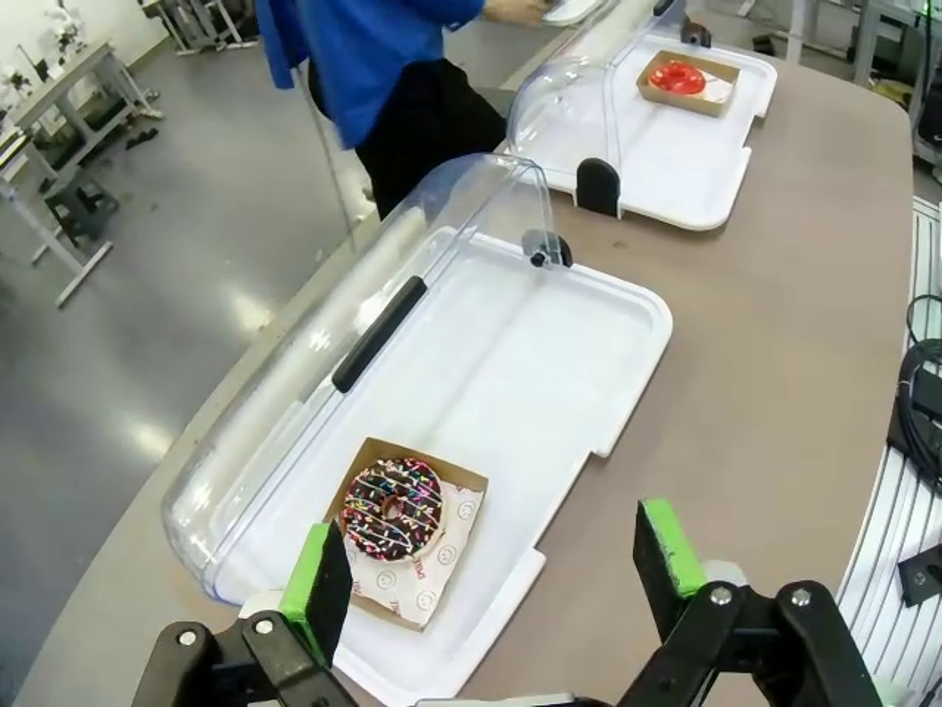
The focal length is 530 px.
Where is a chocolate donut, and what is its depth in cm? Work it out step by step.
Location: (390, 516)
Opposite edges: (391, 460), (391, 560)
Size in pixels = 560 - 460 = 100 px
Physical size ≈ 8.9 cm
Distance = focal length × physical size / size in pixels = 530 × 8.9 / 100 = 47.2 cm
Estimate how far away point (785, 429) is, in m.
0.442
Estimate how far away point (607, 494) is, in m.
0.453
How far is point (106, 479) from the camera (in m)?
1.680
